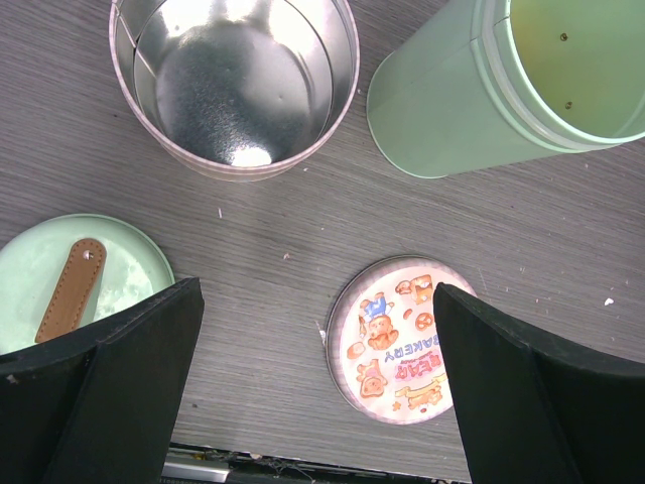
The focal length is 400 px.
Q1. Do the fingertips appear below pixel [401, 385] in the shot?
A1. no

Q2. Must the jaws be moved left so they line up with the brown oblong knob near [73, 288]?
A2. yes

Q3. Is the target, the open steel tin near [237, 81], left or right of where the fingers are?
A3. left

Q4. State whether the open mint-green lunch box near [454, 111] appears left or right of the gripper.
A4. right

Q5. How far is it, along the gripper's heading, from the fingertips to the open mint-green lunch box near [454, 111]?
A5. 9.8 cm

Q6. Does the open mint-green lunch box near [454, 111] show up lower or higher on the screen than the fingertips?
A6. higher

